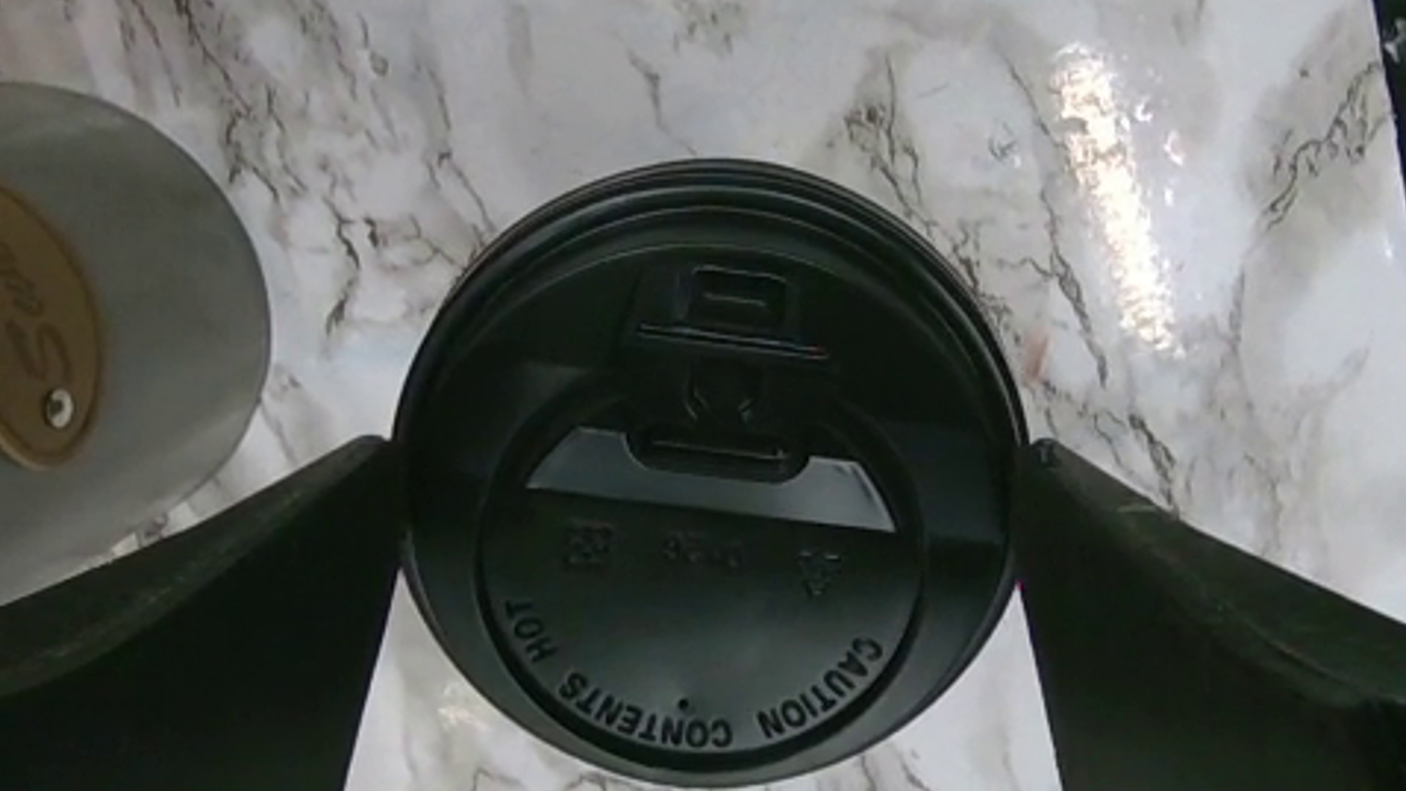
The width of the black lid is 8 cm.
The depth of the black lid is 15 cm.
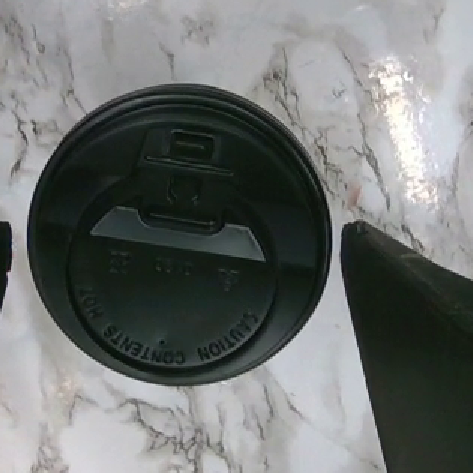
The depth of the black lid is 16 cm.
